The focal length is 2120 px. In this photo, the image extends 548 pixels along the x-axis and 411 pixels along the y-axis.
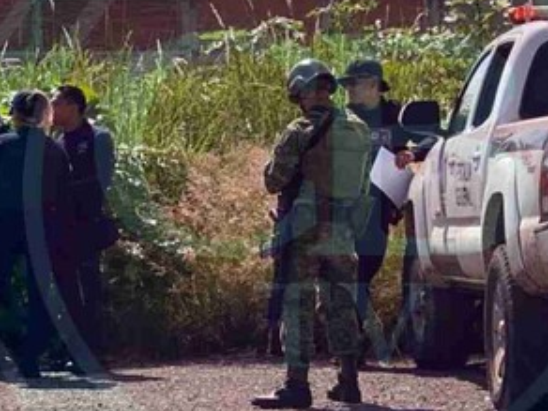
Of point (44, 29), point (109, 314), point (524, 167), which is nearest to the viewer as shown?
point (524, 167)

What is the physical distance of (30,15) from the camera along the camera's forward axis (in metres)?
49.4

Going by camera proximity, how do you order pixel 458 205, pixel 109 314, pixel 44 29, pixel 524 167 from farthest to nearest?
pixel 44 29 > pixel 109 314 > pixel 458 205 > pixel 524 167

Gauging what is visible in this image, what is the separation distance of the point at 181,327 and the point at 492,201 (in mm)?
3935

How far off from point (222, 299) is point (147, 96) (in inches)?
147

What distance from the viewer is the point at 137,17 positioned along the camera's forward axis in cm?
5025

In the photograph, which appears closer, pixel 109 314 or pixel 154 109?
pixel 109 314

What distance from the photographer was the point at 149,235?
1413 cm

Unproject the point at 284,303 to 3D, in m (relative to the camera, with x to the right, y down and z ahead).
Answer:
(0.05, 0.50, 10.77)

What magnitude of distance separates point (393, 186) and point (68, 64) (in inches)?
221

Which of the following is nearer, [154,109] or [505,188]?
[505,188]

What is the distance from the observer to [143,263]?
13950mm

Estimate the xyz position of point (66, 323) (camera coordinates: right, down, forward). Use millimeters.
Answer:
(-1251, 714, 12821)

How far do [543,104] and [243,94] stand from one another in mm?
7709

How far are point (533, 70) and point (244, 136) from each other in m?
7.13

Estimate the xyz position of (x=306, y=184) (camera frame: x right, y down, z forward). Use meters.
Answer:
(0.17, -0.10, 10.70)

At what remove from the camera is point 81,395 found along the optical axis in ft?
37.6

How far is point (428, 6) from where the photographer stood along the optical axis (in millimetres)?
40538

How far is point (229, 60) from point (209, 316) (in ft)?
19.0

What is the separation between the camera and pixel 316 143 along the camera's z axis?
10699mm

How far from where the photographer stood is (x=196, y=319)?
45.9 ft

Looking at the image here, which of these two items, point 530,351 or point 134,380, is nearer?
point 530,351

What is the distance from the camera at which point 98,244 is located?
12953 millimetres
